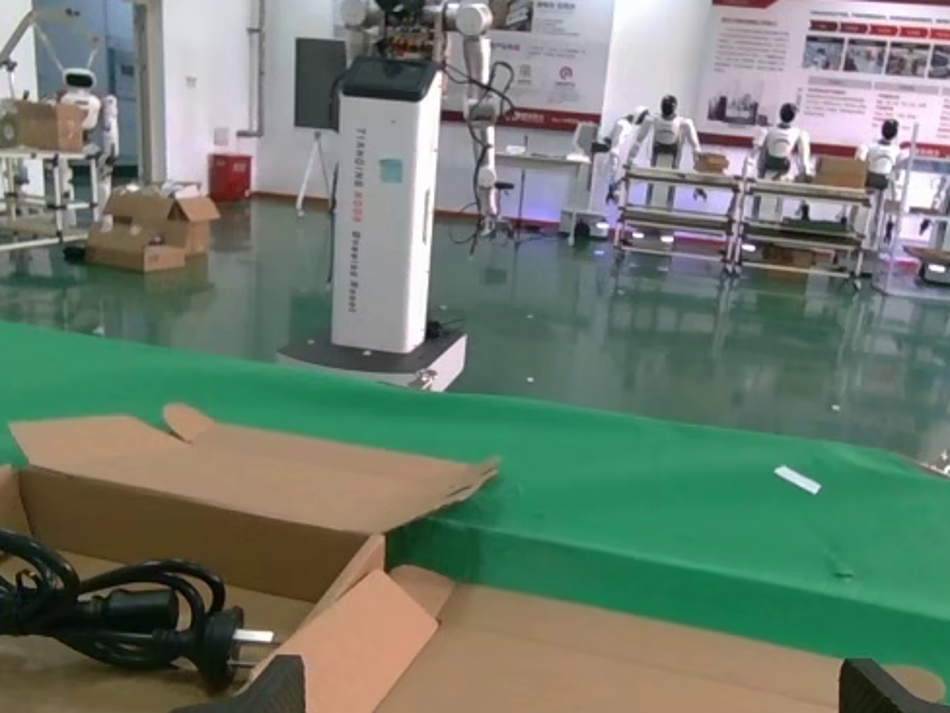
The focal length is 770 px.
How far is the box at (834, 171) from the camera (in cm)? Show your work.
Actual size ≈ 35.3 cm
Endpoints: (817, 170), (865, 174)
Size in the image = √((865 − 817)² + (174 − 170)²) = 48 px
Distance = focal length × actual size ÷ size in the image = 770 × 35.3 ÷ 48 = 566.3 cm
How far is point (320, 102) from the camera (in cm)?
665.2
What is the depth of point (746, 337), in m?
4.30
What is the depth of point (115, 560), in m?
0.47
